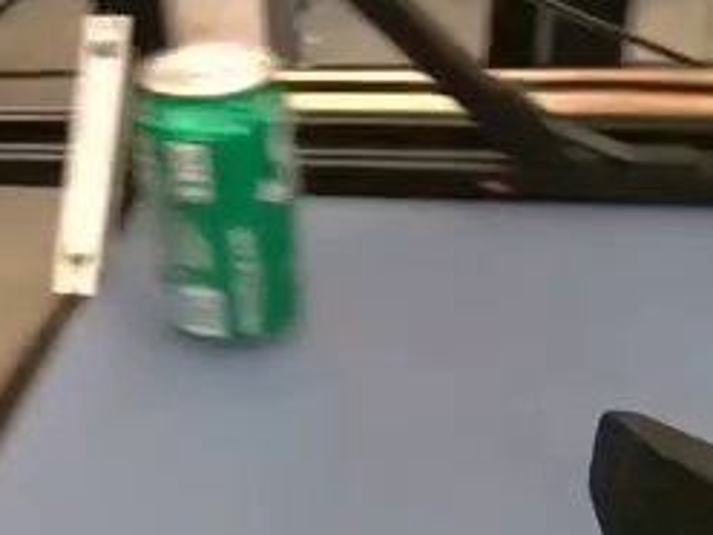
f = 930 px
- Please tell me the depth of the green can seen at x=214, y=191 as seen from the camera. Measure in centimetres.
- 37.1 centimetres or so.
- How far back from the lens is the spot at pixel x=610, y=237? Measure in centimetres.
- It's roughly 49.1 centimetres from the lens.
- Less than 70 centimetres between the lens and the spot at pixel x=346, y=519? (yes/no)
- Yes
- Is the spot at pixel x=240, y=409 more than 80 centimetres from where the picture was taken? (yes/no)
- No
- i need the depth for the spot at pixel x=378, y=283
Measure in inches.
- The spot at pixel x=378, y=283 sits about 18.2 inches away.
